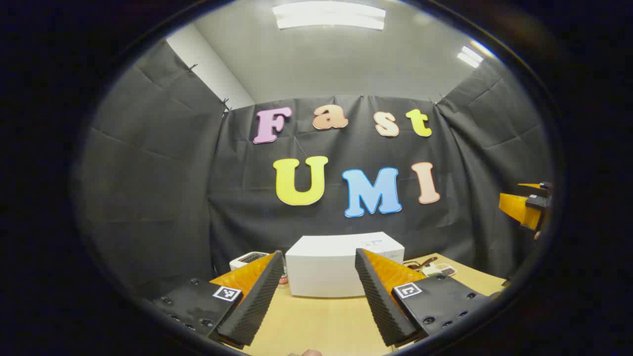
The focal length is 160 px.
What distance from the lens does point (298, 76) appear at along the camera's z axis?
6.658 ft

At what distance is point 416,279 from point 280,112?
51.99 inches

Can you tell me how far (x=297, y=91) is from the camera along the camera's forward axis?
239.0 cm

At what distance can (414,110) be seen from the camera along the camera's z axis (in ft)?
3.416

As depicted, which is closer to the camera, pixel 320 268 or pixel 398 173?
pixel 320 268

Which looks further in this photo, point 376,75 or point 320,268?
point 376,75

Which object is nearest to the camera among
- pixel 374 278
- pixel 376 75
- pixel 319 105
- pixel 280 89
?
pixel 374 278

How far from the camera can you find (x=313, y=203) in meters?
0.924

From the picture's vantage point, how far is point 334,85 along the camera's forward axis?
219.7 centimetres

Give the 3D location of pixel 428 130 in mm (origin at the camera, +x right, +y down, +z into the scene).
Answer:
(913, -477, 1000)

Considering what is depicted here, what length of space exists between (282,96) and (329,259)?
9.823ft

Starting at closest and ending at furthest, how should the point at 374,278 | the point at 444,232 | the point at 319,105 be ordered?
the point at 374,278
the point at 444,232
the point at 319,105

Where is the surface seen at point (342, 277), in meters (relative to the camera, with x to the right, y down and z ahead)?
(0.093, 0.390, 0.463)

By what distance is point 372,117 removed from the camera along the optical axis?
103.7 centimetres

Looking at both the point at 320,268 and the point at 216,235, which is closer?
the point at 320,268

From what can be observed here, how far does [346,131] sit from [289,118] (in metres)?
0.449

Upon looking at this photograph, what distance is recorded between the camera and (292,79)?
2.090 metres

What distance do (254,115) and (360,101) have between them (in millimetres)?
883

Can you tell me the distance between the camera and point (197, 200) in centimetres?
81.9

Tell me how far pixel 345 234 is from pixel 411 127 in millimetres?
1020

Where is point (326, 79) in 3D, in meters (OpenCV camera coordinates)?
(0.152, -1.889, 2.073)

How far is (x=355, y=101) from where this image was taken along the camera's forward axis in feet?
3.563

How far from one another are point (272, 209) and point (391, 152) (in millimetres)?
882
